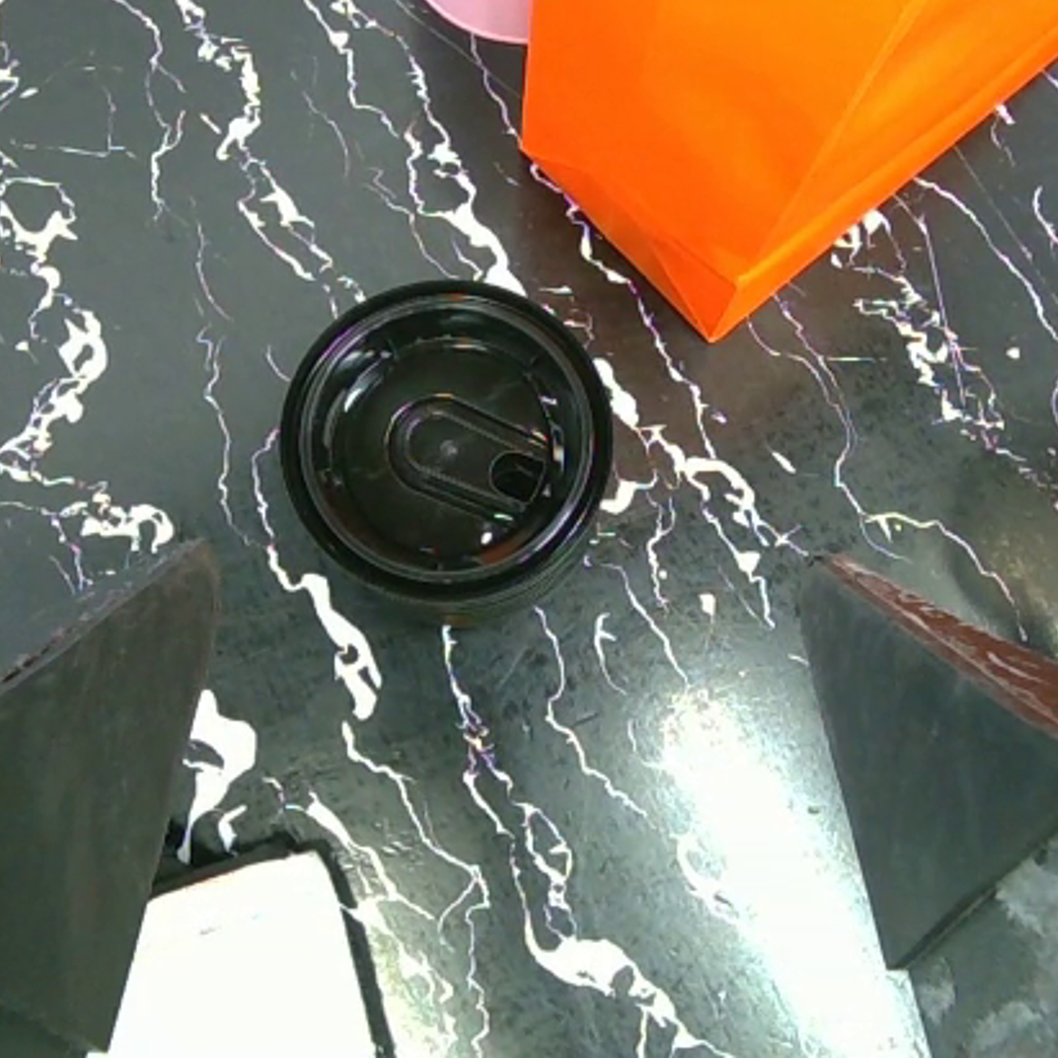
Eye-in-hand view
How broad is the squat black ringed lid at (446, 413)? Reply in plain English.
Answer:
3.5in wide.
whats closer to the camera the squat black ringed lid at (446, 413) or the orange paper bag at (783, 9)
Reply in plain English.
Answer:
Should be the orange paper bag.
